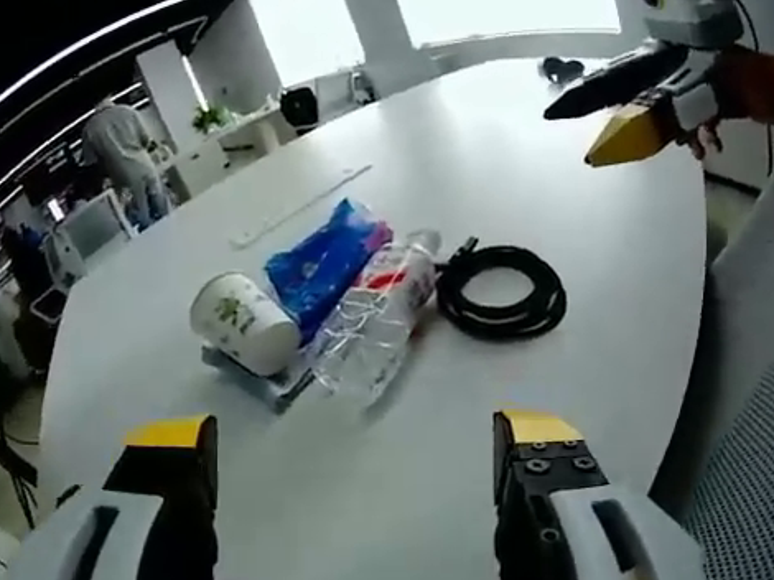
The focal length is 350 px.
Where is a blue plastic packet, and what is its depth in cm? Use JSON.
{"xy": [308, 275], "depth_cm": 34.8}
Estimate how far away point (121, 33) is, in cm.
316.7
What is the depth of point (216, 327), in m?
0.272
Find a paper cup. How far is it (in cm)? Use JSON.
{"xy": [236, 317], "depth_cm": 26.7}
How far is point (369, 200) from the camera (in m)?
0.523
